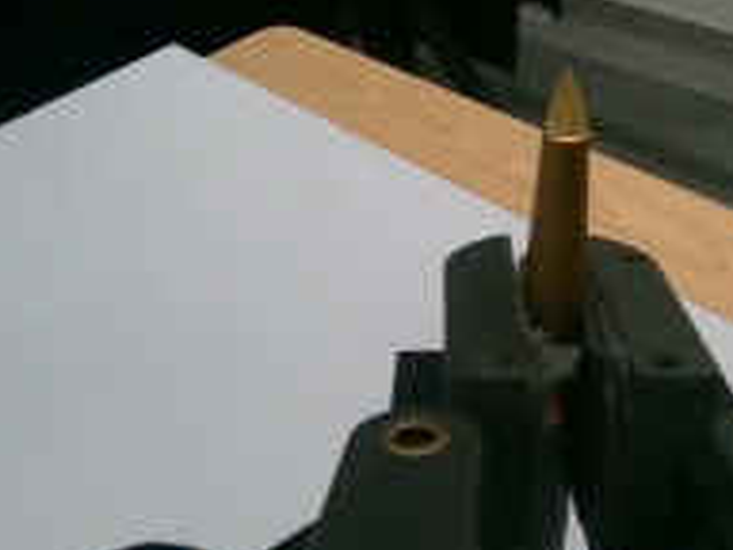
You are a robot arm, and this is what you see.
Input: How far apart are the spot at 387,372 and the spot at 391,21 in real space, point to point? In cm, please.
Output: roughly 132.4 cm
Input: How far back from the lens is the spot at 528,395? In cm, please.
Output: roughly 7.7 cm
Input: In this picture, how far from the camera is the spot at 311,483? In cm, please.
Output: roughly 34.7 cm
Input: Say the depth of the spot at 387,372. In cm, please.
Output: roughly 38.3 cm
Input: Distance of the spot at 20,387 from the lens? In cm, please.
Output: roughly 41.5 cm
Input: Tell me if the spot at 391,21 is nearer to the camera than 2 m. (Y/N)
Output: Y
